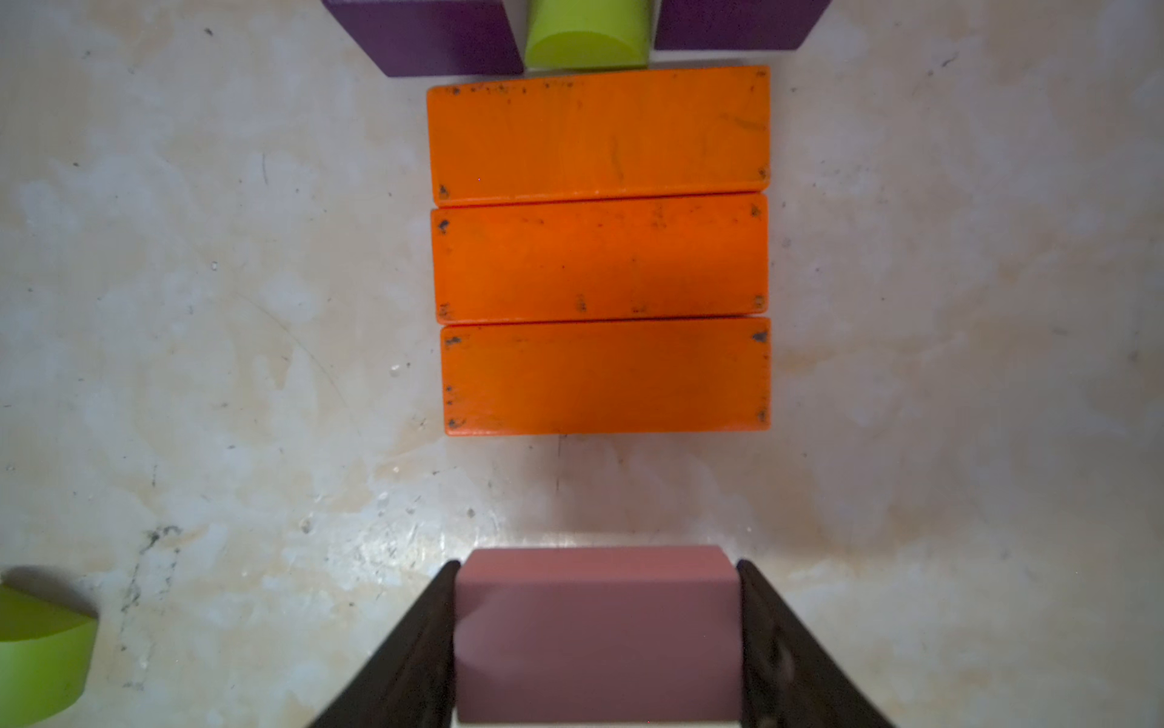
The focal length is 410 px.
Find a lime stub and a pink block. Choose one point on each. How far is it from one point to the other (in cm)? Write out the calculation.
Lime stub: pixel (586, 34), depth ≈ 10.8 cm
Pink block: pixel (598, 635), depth ≈ 8.1 cm
Offset across the image ≈ 13.1 cm
Depth offset = 10.8 - 8.1 = 2.7 cm
Distance = √(offset across the image² + depth offset²) = √(13.1² + 2.7²) = 13.4 cm
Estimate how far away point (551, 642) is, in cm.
8.1
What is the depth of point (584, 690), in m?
0.081
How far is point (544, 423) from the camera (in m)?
0.115
